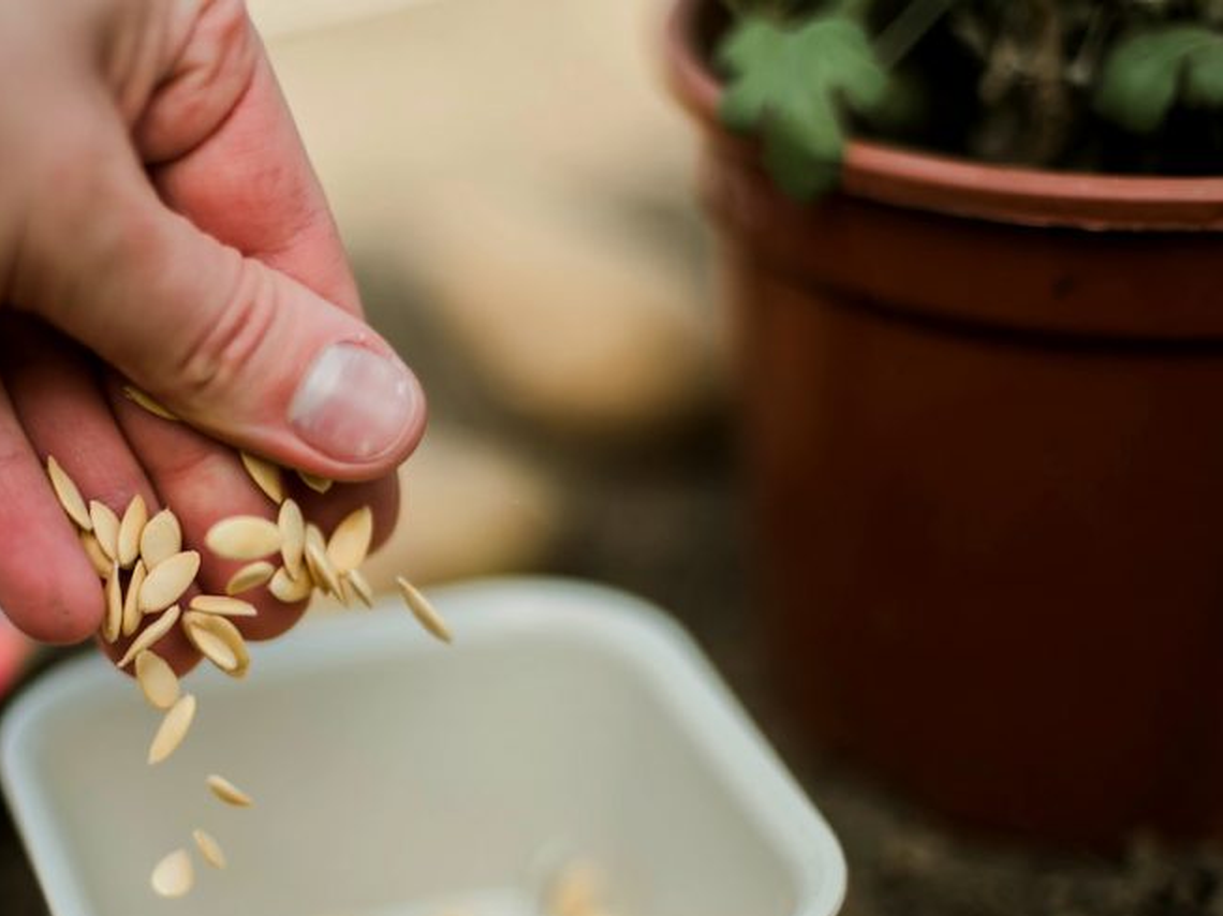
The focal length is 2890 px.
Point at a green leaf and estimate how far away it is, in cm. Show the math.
Pixel: (798, 92)
Edge pixels: (793, 23), (808, 201)
Span in pixels = √((808 - 793)² + (201 - 23)²) = 179 px
True span ≈ 3.0 cm
Depth = focal length · true span / span in pixels = 2890 · 3.0 / 179 = 48.4 cm
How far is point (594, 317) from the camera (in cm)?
67.4
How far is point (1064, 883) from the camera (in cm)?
54.5
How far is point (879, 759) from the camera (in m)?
0.567
